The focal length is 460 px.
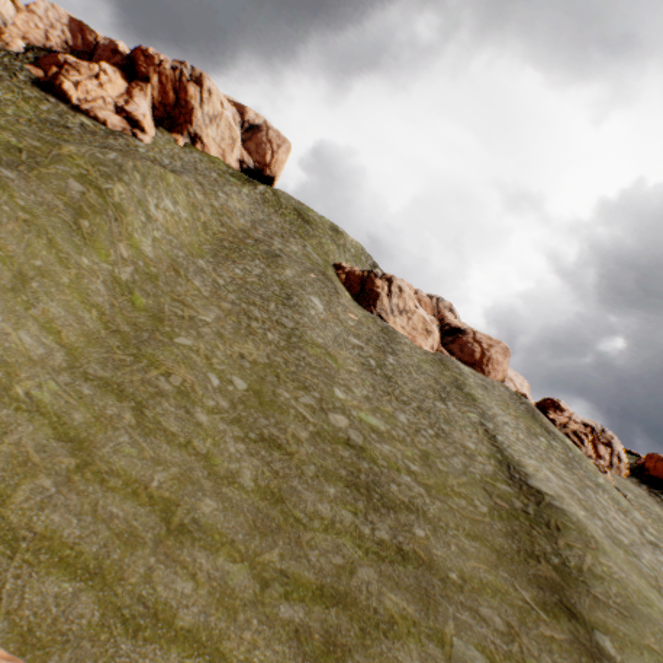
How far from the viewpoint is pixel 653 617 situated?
19.1m

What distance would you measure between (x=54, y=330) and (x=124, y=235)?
1087 cm

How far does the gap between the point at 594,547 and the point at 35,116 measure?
2265 inches

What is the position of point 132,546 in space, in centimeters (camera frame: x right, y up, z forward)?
(-493, -538, 1237)

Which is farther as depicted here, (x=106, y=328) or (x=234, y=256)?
(x=234, y=256)

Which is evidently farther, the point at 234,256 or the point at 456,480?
the point at 234,256

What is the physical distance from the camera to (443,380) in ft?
137

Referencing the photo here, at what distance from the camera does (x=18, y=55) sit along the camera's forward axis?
56.3 meters

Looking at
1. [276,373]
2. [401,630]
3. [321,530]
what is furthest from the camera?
[276,373]

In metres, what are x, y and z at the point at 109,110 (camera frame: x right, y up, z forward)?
(-26.09, 26.35, 56.66)

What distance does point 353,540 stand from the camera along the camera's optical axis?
55.5 feet

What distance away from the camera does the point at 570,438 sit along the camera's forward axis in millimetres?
45882

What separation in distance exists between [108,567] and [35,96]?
56.0 meters

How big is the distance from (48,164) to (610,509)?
42569 millimetres

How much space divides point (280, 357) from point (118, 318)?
9.72 metres

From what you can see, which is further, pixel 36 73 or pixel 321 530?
pixel 36 73

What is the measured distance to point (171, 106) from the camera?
210 feet

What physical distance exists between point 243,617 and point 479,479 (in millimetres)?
17622

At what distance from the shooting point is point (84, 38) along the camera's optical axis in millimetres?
64977

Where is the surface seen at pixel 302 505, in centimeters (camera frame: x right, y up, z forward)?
(-98, -643, 1763)

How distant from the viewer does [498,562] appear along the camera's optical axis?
62.5 feet

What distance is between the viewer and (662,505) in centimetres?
4679

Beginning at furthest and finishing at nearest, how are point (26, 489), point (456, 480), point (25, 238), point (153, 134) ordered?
point (153, 134) > point (456, 480) > point (25, 238) > point (26, 489)
